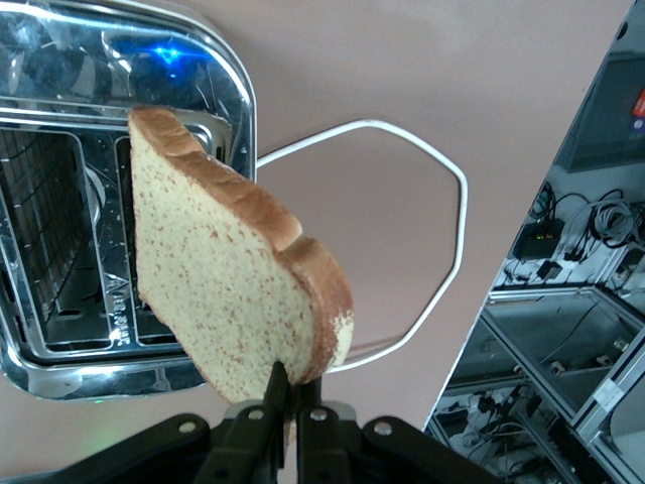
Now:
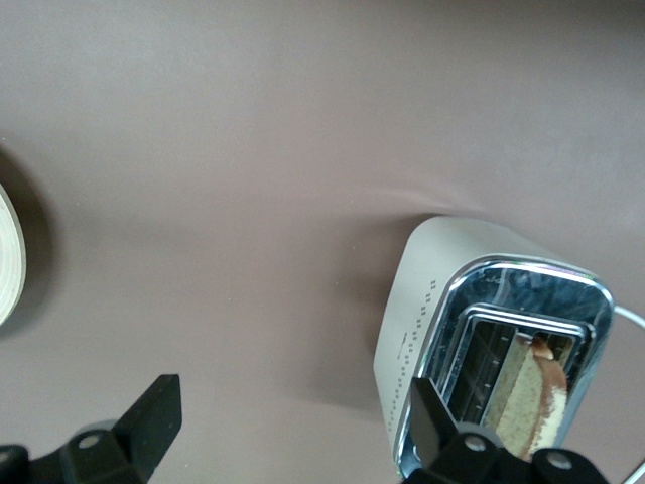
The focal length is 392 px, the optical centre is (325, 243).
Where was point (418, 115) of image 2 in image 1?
out of view
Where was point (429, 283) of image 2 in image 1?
out of view
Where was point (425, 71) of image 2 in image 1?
out of view
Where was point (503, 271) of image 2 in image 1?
out of view
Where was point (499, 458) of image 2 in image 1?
on the gripper
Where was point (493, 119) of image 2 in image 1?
out of view
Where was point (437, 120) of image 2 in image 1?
out of view
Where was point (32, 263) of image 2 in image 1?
out of view
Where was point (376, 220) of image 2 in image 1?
out of view
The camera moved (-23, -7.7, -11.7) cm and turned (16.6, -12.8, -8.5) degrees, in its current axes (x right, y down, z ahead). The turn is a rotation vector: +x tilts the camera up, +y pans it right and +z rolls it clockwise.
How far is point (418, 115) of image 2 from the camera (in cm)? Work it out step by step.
Same point in image 1: out of view, so can't triangulate
Depth by eye ≈ 45.2 cm
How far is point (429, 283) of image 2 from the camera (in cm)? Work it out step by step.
Same point in image 1: out of view, so can't triangulate
Depth by eye ≈ 36.5 cm
